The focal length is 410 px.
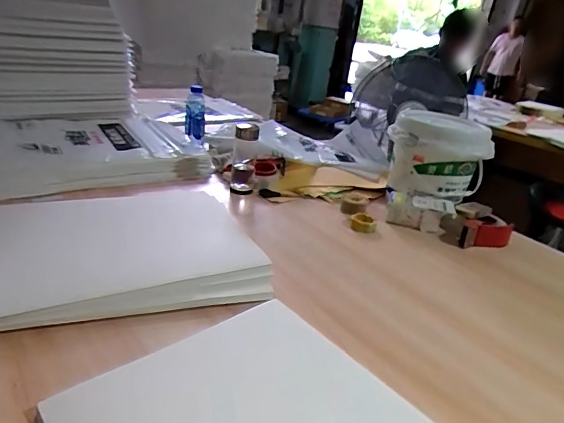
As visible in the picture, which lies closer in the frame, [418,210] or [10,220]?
[10,220]

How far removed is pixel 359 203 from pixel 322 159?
29.7 cm

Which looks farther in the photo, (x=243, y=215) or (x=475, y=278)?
(x=243, y=215)

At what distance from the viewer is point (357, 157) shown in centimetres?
151.3

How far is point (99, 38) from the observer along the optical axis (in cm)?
131.4

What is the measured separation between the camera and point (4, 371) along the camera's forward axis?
0.535 metres

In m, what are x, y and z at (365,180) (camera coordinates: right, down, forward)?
(0.262, -0.097, 1.304)

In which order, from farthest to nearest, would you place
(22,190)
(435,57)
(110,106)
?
(435,57) > (110,106) > (22,190)

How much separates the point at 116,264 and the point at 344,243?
0.566 m

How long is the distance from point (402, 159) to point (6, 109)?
46.64 inches

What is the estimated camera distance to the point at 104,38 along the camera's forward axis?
132.2 centimetres

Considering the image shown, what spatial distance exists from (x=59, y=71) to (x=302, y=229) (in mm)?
971

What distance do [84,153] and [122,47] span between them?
41.8cm

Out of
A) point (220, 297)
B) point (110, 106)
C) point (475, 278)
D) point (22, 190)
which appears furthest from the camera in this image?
point (110, 106)

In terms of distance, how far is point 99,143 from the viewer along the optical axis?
4.155ft

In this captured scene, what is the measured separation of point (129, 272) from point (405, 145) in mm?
791

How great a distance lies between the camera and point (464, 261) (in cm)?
94.2

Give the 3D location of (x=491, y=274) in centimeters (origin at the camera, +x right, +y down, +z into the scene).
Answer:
(45.1, 13.5, 89.1)

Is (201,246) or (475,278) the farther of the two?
(201,246)

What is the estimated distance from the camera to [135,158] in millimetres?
1179

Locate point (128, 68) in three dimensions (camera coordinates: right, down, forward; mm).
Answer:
(-539, -500, 1453)

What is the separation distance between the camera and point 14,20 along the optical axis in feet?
3.740

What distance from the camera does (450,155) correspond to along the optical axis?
1.089 meters
